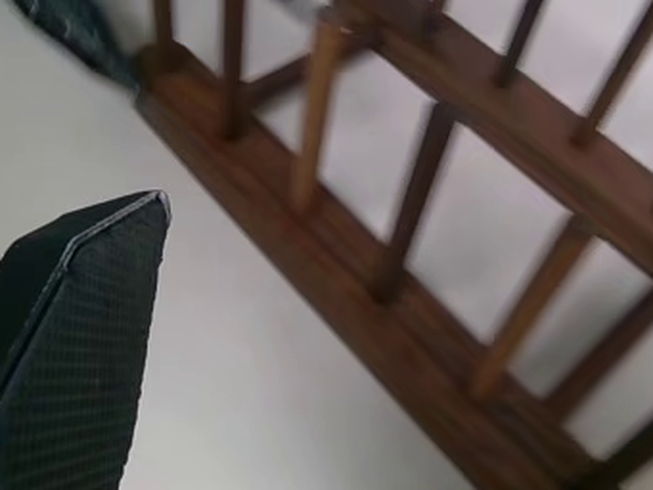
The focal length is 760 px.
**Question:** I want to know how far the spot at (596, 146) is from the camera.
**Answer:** 10.4 inches.

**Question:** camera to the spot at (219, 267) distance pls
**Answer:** 9.7 inches.

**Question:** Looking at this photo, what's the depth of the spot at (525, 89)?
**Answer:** 11.0 inches.

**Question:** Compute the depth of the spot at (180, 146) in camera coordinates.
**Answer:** 10.3 inches.

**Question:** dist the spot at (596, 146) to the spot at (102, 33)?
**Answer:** 6.8 inches.

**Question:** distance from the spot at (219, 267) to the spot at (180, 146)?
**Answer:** 1.8 inches.

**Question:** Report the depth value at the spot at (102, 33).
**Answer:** 9.4 inches.

